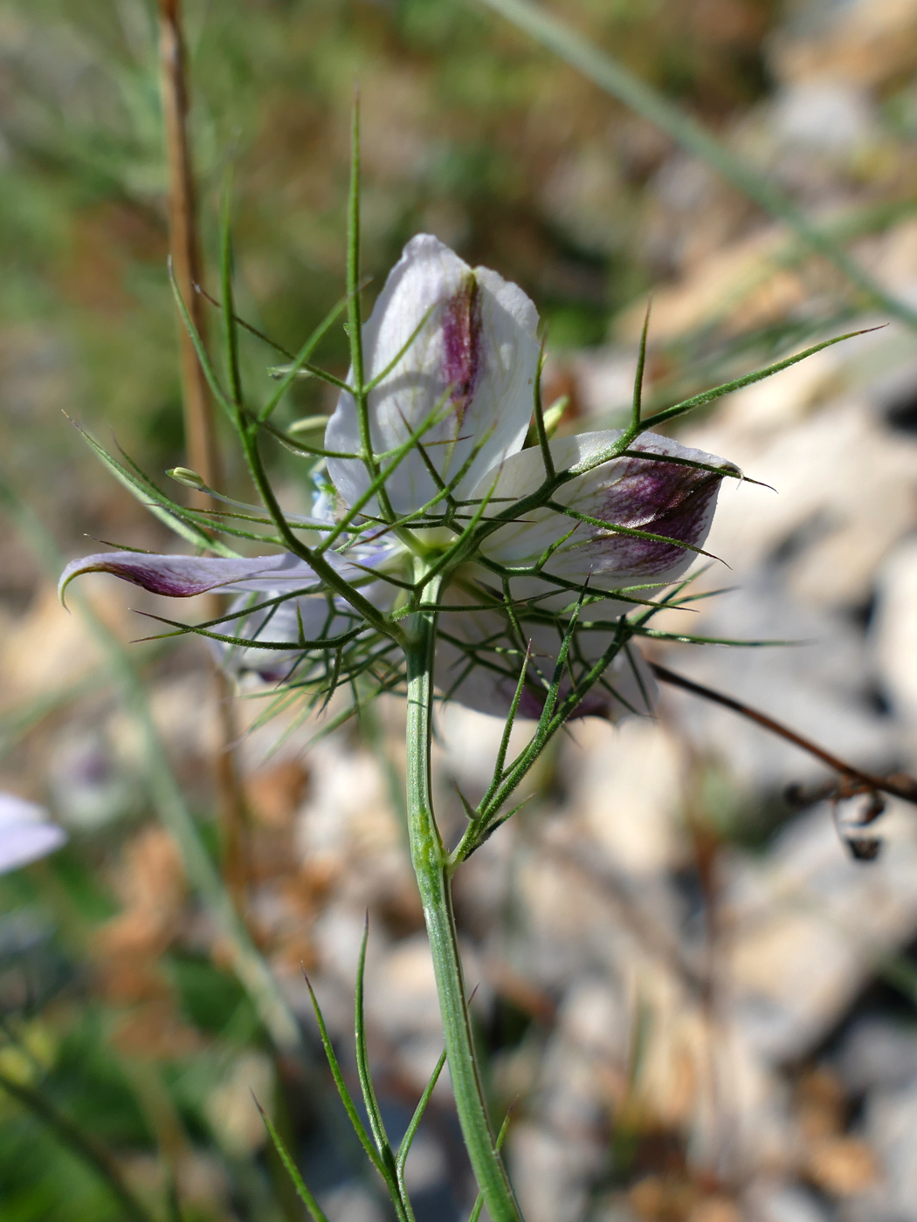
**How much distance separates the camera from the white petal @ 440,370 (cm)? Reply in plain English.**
Measured from the camera, the white petal @ 440,370 is 7.9 cm away.

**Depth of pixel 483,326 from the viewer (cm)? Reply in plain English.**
Pixel 483,326 sits 7.8 cm from the camera.

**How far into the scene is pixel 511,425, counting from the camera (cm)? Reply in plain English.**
In camera coordinates, pixel 511,425 has a depth of 7.9 cm.

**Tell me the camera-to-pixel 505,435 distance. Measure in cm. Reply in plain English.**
The camera sees pixel 505,435 at a depth of 7.9 cm.

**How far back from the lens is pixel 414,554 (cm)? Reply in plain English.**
The estimated depth of pixel 414,554 from the camera is 8.1 cm.

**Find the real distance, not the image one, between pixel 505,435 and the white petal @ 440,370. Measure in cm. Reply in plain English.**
The real-world distance between pixel 505,435 and the white petal @ 440,370 is approximately 0.5 cm.

